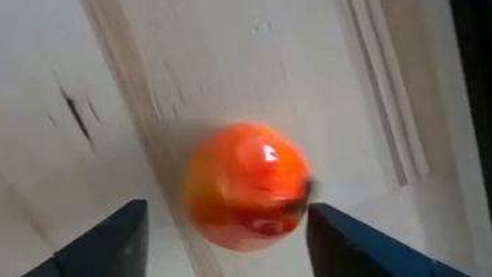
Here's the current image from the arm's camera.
**Question:** Quick one: in the hand's frame, is the small round orange fruit up or down from the tool line, and how far (centimeters)? A rough figure will do. Format: JSON Count down as positive.
**Answer:** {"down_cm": -1}

